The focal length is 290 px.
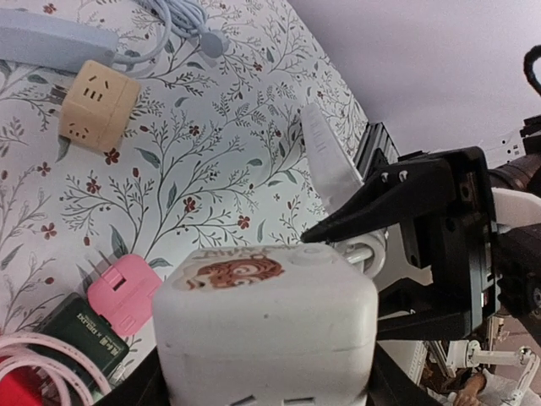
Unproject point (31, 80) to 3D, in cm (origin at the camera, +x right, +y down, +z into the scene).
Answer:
(-22.8, -11.4, 19.7)

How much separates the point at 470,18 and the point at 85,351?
0.807 meters

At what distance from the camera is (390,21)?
1.747 ft

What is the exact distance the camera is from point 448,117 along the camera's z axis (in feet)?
2.114

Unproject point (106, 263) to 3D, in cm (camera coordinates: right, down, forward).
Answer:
(-14.4, 5.7, 22.5)

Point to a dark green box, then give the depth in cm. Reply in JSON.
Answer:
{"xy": [76, 337], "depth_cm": 14.9}

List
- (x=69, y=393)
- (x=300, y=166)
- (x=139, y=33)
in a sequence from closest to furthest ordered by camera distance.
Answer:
(x=69, y=393) → (x=139, y=33) → (x=300, y=166)

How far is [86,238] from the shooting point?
21.8 centimetres

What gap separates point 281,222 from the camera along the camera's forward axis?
38.5cm

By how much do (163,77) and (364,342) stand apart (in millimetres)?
336

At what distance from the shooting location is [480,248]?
0.122 meters

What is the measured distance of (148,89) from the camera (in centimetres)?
28.9

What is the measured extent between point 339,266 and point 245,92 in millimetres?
363

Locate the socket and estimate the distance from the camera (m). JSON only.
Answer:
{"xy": [266, 326], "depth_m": 0.059}

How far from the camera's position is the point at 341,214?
6.00 inches

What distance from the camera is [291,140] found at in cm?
43.9

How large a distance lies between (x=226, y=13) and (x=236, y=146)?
24.3 centimetres

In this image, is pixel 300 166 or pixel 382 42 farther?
pixel 382 42
